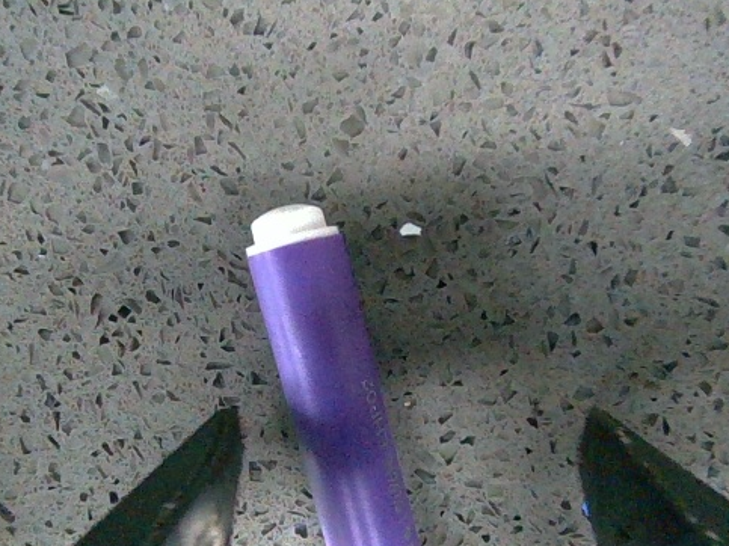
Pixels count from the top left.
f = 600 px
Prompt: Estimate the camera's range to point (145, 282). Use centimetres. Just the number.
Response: 10.4

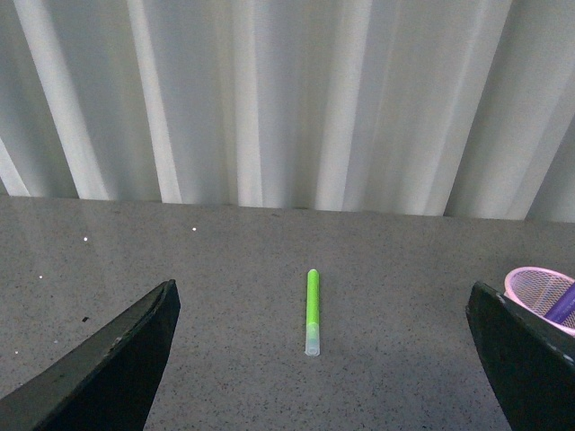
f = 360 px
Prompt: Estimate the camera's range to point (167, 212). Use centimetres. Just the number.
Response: 65.2

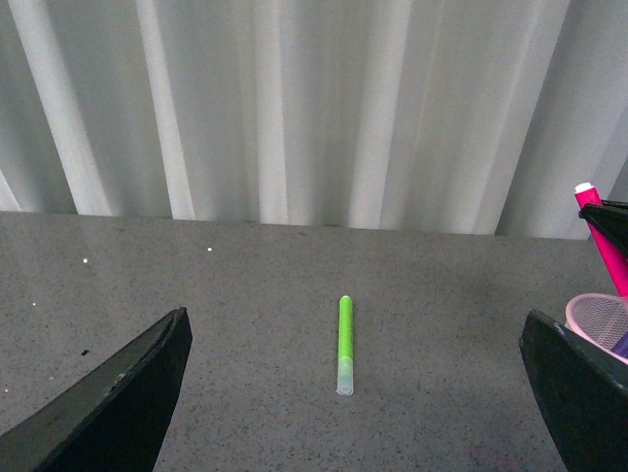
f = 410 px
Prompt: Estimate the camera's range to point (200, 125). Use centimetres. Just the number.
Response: 60.6

